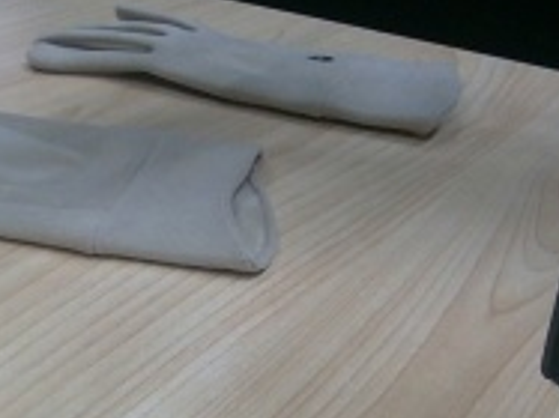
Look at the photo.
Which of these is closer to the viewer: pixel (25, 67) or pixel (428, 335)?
pixel (428, 335)
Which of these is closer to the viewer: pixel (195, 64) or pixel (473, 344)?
pixel (473, 344)
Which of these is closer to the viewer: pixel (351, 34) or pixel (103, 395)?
pixel (103, 395)
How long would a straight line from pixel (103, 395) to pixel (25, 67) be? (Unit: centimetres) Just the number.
27.3
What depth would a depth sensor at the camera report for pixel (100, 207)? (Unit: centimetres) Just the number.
24.7
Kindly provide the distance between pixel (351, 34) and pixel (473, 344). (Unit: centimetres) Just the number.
30.7
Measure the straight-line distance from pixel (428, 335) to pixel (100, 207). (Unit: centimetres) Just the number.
12.8
